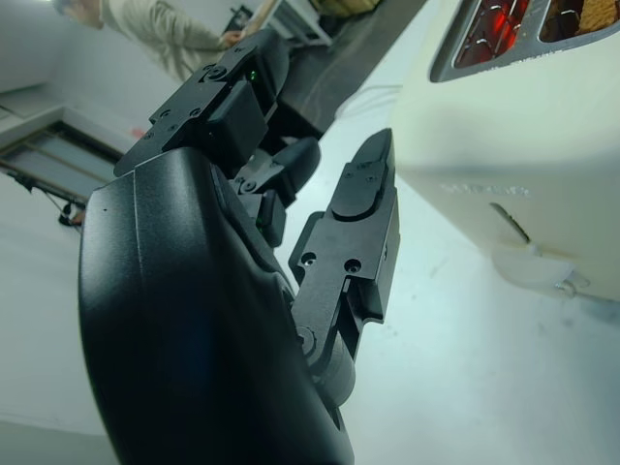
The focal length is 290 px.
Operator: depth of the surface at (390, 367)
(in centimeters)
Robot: Depth: 24.8cm.
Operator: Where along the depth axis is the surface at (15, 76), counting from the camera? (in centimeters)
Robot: I'd say 252.6cm.
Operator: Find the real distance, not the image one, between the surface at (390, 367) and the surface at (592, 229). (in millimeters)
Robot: 191mm
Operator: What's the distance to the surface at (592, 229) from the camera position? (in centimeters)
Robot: The camera is 10.4cm from the surface at (592, 229).
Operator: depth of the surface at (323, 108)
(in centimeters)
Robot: Estimated at 204.9cm.
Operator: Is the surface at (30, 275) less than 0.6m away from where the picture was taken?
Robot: No.
